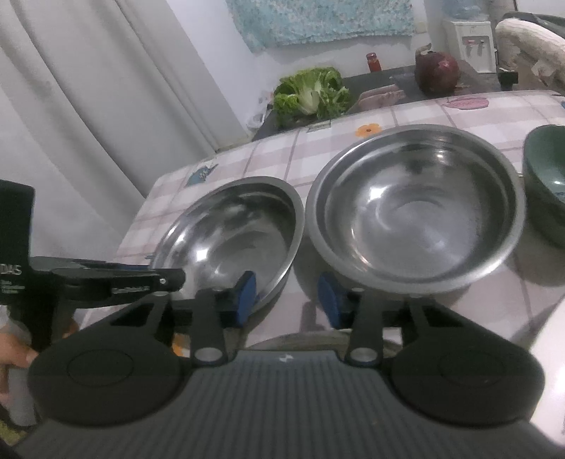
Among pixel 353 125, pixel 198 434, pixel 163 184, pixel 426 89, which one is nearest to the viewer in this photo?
pixel 198 434

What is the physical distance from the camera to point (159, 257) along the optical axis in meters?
0.24

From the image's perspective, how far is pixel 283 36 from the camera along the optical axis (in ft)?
5.15

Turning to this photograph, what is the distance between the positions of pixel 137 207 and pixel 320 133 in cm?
117.7

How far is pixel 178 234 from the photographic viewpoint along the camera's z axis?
24.8cm

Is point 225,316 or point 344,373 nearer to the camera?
point 344,373

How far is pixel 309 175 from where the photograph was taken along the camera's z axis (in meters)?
0.31

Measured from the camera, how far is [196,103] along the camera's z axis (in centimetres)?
153.1

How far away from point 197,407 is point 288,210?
0.19 metres

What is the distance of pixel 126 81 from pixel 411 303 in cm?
161.5

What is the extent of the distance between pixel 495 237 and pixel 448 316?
0.348 ft

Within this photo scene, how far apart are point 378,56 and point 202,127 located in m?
1.34

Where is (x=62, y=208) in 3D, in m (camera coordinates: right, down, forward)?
(-0.986, -0.037, 0.856)

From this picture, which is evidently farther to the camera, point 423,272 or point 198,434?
point 423,272

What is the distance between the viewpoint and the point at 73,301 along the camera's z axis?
11.3cm

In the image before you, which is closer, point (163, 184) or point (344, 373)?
point (344, 373)

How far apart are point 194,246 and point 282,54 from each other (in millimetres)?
1932

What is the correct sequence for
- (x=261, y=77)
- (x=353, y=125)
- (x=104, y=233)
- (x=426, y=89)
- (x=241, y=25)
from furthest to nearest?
(x=261, y=77)
(x=241, y=25)
(x=104, y=233)
(x=426, y=89)
(x=353, y=125)

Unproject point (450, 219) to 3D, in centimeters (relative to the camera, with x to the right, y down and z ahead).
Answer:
(13.1, 0.2, 18.0)

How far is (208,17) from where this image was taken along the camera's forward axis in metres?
1.34

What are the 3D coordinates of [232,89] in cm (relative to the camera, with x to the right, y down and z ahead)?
(-34.9, -84.2, 158.5)

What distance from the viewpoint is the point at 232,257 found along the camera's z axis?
0.23m

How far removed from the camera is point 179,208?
39.2 centimetres
